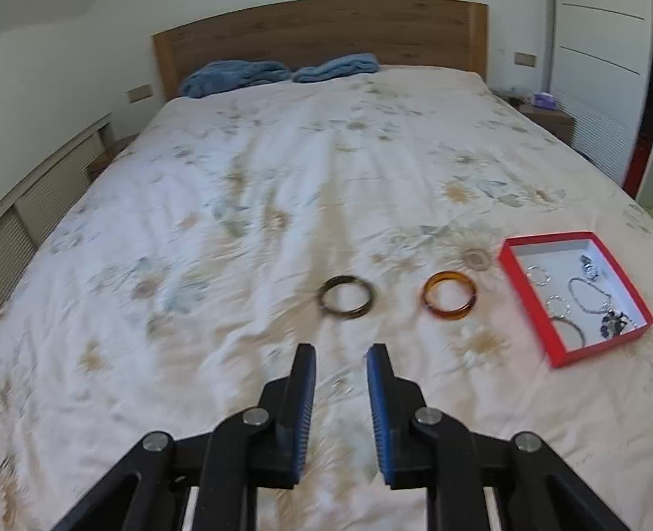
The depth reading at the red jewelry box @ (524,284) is 39.0cm.
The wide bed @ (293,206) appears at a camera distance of 63.3cm.
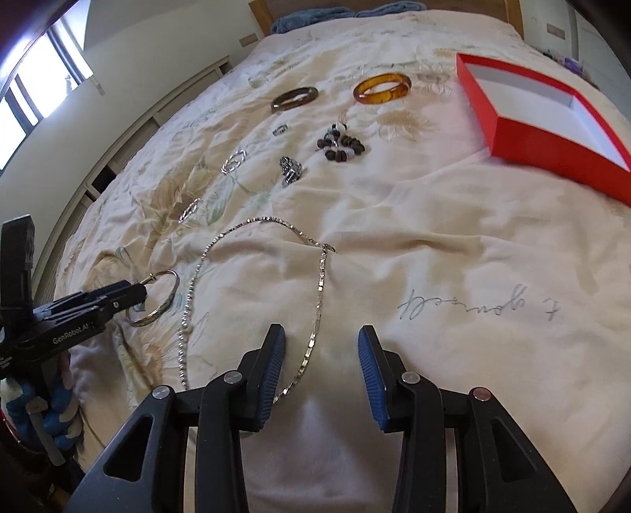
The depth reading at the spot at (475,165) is 15.1cm.
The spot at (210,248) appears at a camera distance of 18.5cm.
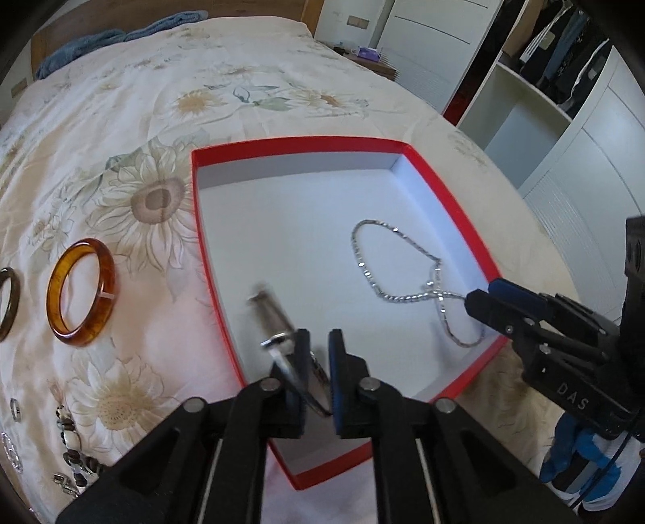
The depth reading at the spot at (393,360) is 15.3cm.
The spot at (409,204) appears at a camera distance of 23.1cm.
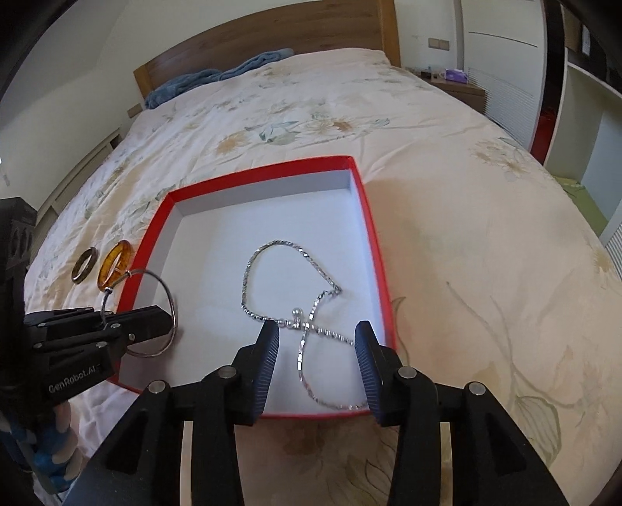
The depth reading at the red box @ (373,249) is 15.5cm.
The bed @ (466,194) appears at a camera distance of 19.5cm.
